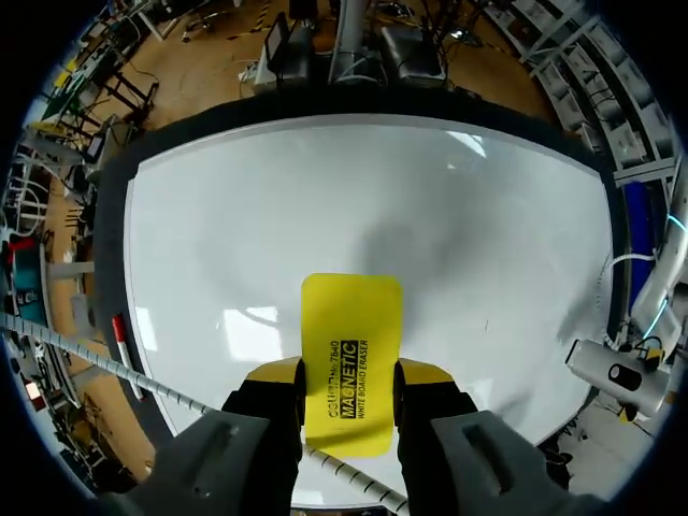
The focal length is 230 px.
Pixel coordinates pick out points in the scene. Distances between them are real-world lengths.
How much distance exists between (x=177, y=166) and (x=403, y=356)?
0.335 metres

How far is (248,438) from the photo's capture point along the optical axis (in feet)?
0.142

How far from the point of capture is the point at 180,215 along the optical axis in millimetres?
198

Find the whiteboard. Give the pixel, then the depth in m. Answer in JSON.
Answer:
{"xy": [270, 205], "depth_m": 0.203}

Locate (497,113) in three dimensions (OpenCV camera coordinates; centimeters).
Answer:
(20.7, -21.0, 21.5)

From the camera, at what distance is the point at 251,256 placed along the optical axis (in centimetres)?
20.3

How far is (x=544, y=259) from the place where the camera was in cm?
21.8

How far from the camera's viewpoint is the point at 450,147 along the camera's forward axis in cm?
20.9

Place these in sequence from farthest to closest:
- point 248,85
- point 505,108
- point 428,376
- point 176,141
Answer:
point 248,85
point 505,108
point 176,141
point 428,376

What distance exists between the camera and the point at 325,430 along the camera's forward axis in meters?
0.089

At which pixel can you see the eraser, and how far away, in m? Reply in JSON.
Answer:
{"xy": [349, 344], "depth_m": 0.096}

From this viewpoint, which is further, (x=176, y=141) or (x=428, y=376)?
(x=176, y=141)

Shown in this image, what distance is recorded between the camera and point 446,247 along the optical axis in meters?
0.211

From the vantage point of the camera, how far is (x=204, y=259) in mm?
200

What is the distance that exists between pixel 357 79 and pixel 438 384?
0.936m

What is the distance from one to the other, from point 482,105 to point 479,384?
366 mm

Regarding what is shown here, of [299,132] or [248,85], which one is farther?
[248,85]

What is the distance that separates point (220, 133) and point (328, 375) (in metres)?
0.263

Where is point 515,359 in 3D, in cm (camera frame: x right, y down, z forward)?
(21.9, 12.7, 22.0)
